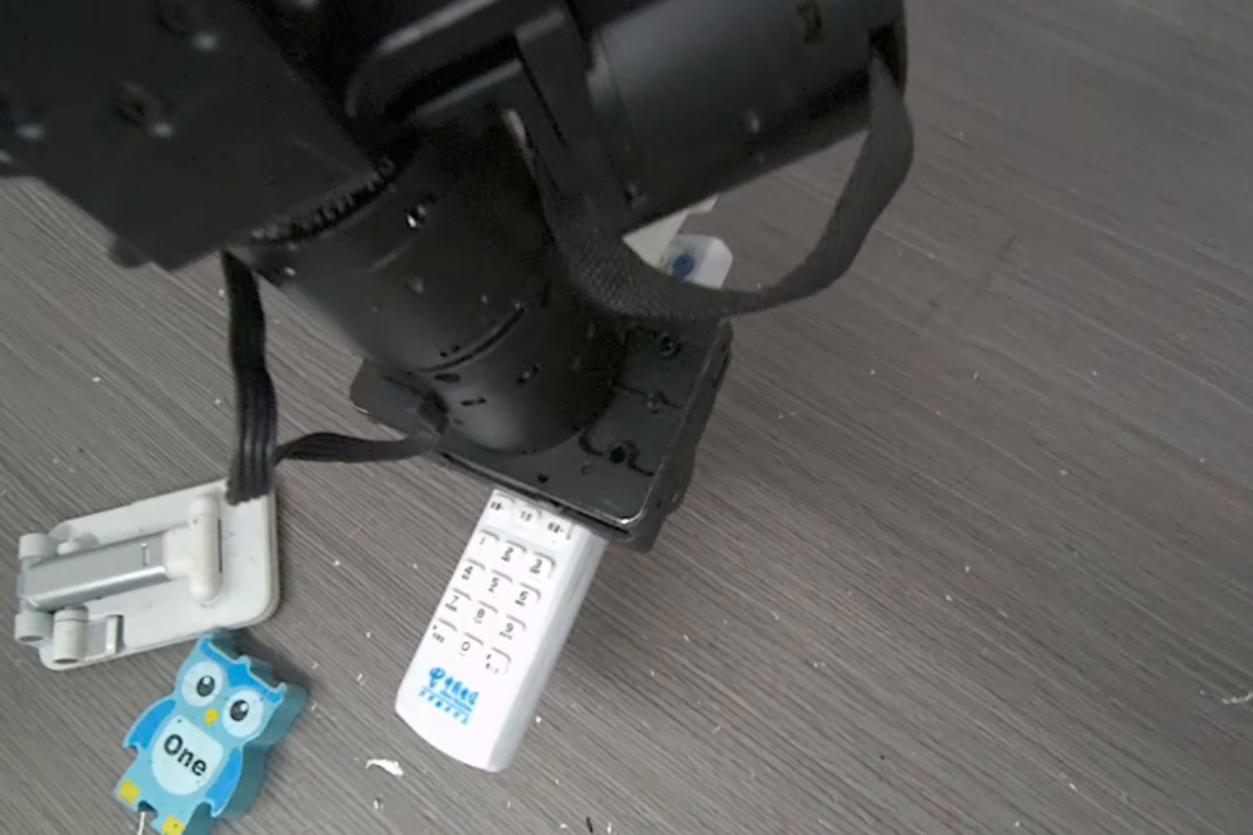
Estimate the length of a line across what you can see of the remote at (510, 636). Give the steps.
Real span ~ 4.0 cm
Edges: (438, 604), (557, 658)
Span in pixels = sqrt((557 - 438)**2 + (658 - 604)**2) = 131 px
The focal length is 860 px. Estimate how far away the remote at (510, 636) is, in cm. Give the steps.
Distance = focal length * real span / span in pixels = 860 * 4.0 / 131 = 26.3 cm
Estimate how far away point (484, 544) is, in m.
0.27
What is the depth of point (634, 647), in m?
0.36
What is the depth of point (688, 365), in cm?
23.2
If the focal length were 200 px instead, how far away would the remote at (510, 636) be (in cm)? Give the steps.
Distance = focal length * real span / span in pixels = 200 * 4.0 / 131 = 6.1 cm
